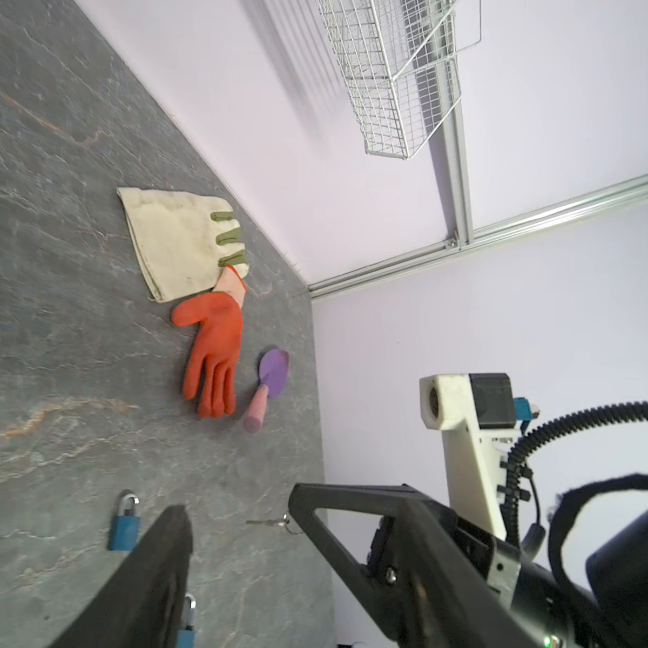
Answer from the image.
The horizontal offset in the image from the tool tip to the orange rubber glove at 213,309 is 3.7 in to the left.
Relative to my fingers, the pink handle at 256,412 is on my left.
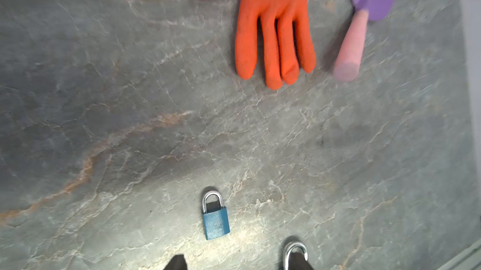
The horizontal offset in the image from the tool tip to the orange glove at 270,2 is 1.5 in to the right.
Relative to my fingers, the blue padlock at 216,218 is on my left.
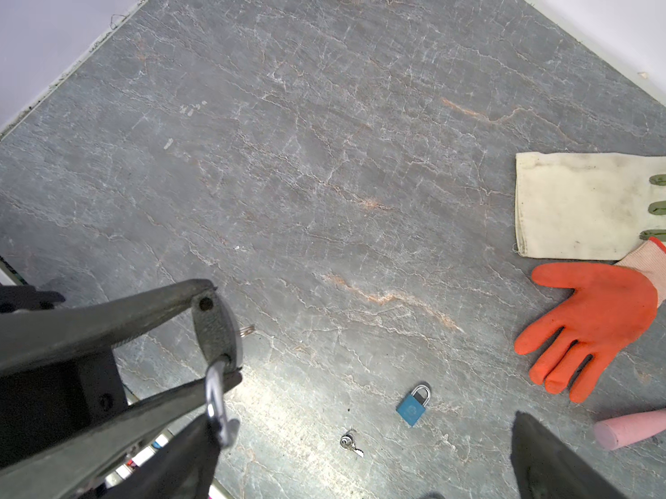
The horizontal offset in the image from the tool tip to the padlock at 411,409 is 2.2 in to the right.
Relative to my fingers, the orange glove at 608,312 is on my right.
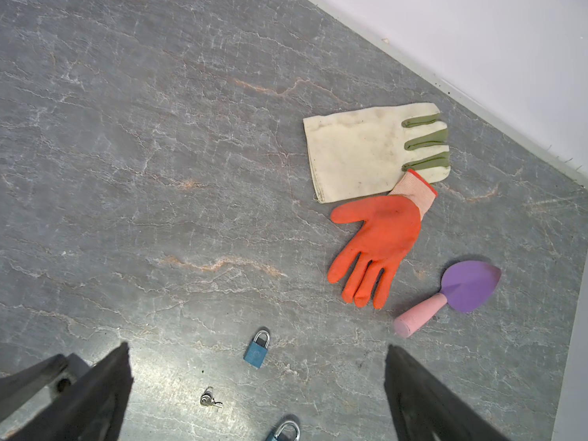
The horizontal offset in the image from the tool tip to the padlock at 257,351 is 0.1 in to the right.
Relative to my fingers, the cream glove at 367,144 is on my right.
